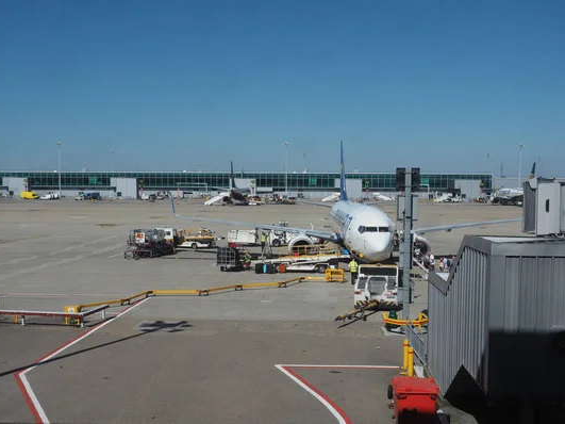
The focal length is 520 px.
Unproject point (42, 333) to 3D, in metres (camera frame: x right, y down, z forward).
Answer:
(-9.49, 4.81, 20.77)

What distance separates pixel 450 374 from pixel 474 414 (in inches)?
81.9

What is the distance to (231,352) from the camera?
1845 cm

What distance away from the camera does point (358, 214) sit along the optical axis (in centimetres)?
3355

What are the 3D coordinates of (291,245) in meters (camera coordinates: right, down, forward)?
(0.66, 2.57, 40.03)

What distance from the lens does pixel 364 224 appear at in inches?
1231

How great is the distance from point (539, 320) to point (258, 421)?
7176mm

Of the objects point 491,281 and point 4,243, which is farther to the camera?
point 4,243

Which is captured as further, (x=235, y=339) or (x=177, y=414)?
(x=235, y=339)

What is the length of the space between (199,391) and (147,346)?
495cm

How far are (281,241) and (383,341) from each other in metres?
30.7

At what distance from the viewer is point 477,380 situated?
10.2 m

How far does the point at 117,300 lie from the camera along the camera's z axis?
25.2 meters

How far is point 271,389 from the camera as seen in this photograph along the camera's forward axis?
15139 mm

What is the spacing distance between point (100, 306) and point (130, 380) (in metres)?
8.57

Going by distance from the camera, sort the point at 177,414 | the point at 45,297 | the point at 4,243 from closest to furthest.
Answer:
the point at 177,414
the point at 45,297
the point at 4,243

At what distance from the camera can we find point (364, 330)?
69.8ft

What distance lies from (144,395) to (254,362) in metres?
4.04

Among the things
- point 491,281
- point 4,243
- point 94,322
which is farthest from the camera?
point 4,243

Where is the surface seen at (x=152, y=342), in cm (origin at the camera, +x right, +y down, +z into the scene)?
(-485, 488, 1961)

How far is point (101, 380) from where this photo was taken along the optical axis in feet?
51.5

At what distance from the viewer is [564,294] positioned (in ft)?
31.1

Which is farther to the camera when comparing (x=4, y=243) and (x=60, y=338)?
(x=4, y=243)
